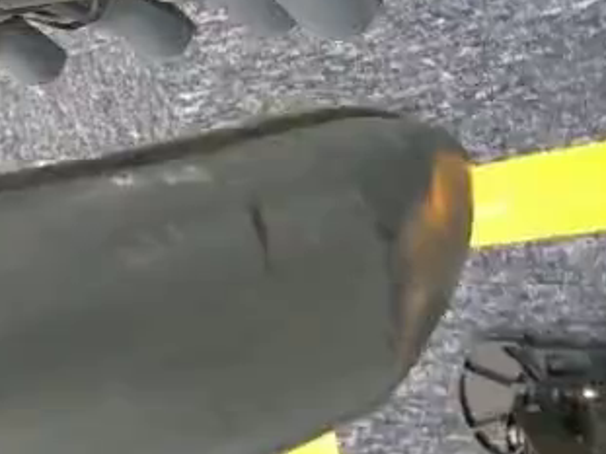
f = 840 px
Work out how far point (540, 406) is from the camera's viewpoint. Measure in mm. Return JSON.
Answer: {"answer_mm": 610}
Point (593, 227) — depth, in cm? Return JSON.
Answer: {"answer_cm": 60.5}
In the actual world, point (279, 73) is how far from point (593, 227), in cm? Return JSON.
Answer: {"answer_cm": 26.0}
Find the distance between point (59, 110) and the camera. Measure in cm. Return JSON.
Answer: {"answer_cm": 80.4}
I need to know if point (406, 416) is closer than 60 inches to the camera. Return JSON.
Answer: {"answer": true}
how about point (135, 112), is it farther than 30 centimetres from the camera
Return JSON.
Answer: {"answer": true}
